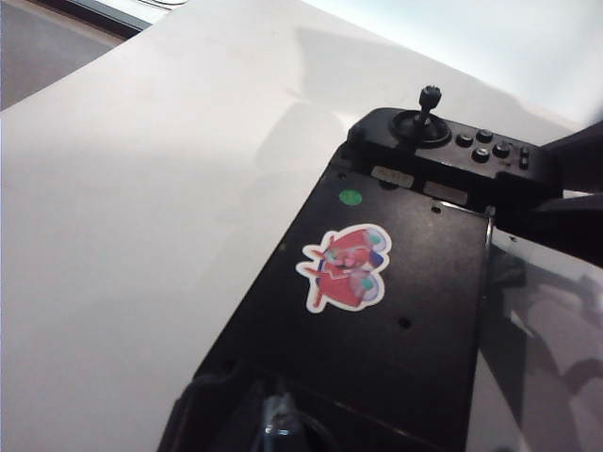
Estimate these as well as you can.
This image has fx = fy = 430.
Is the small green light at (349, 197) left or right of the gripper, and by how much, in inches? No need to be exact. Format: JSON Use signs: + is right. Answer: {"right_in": 1}
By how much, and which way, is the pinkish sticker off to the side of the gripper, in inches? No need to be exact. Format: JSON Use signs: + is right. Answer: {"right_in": 1}
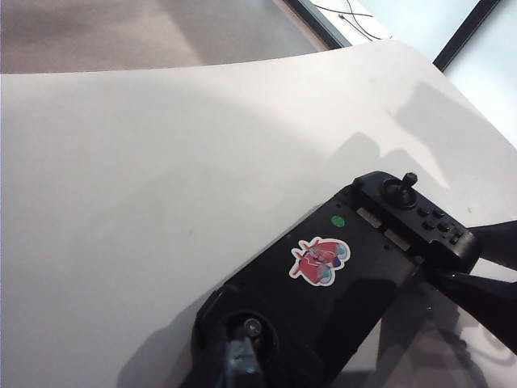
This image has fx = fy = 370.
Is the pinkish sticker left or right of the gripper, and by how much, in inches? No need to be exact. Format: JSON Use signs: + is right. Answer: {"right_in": 2}
